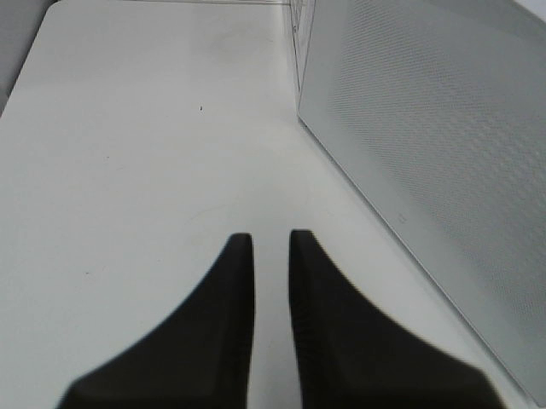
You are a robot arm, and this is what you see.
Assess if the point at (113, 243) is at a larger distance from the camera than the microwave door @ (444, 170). yes
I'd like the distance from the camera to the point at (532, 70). about 8.9 inches
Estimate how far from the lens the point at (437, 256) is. about 14.3 inches
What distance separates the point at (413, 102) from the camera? about 12.6 inches
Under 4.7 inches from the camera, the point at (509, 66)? no
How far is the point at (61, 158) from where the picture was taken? about 17.8 inches
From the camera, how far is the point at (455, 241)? about 13.1 inches
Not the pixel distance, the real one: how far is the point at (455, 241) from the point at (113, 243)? about 11.7 inches
